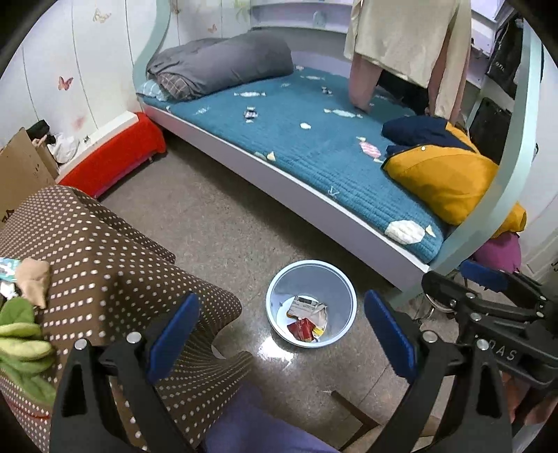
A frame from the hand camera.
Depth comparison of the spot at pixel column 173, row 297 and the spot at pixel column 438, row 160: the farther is the spot at pixel column 438, row 160.
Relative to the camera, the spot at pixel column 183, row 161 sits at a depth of 50.4 in.
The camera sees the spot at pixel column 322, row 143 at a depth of 26.2 in.
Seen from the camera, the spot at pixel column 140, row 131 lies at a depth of 40.9 in.
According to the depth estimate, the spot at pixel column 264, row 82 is 43.3 in from the camera.
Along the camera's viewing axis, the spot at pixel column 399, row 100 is 37.6 in out.
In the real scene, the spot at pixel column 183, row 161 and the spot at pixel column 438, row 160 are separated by 54.9 in, point to point.
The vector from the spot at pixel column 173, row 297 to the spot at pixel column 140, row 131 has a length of 52.9 in.
